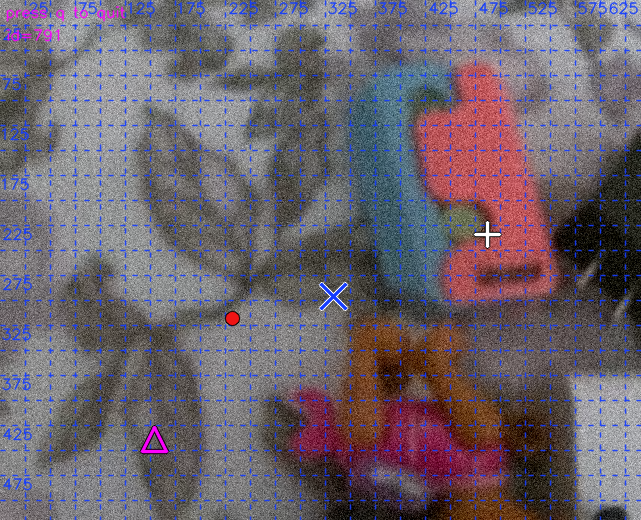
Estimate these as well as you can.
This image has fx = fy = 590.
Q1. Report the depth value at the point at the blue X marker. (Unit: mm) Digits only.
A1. 150

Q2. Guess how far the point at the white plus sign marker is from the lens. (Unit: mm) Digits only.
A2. 139

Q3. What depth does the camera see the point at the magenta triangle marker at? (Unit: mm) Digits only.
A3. 133

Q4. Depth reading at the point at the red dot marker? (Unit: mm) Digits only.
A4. 146

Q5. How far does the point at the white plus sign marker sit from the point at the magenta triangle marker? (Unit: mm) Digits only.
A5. 93

